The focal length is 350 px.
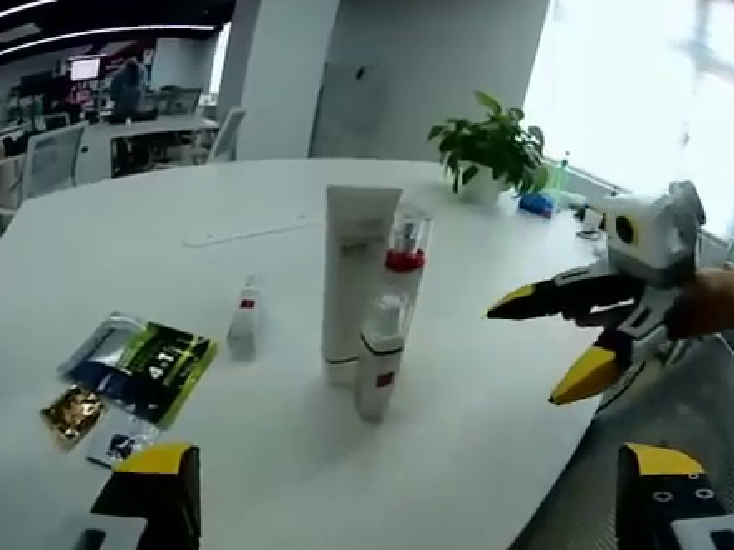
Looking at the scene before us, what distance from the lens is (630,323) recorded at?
193 millimetres

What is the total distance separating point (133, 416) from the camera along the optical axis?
242 mm

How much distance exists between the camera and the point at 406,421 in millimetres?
298

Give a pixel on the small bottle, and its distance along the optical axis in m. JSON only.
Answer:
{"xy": [377, 364], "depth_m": 0.259}

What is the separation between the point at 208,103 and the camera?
3.957 metres

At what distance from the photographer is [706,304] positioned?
18.5cm

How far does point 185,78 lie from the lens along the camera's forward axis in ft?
14.395

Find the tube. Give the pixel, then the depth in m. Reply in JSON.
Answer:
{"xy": [354, 279], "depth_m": 0.273}

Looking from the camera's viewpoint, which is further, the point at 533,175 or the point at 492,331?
the point at 533,175

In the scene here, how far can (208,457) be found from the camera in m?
0.230

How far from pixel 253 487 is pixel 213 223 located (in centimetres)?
51.2

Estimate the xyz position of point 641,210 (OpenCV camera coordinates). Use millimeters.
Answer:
(197, -51, 195)

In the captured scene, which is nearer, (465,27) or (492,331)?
(492,331)

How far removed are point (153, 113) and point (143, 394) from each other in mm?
3120

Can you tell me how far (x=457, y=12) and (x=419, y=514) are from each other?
326.7 centimetres

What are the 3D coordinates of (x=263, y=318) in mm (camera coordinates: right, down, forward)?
(-123, 49, 398)

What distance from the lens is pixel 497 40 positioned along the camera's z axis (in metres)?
2.155

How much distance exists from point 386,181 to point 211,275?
0.761 metres

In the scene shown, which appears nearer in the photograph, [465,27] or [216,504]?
[216,504]
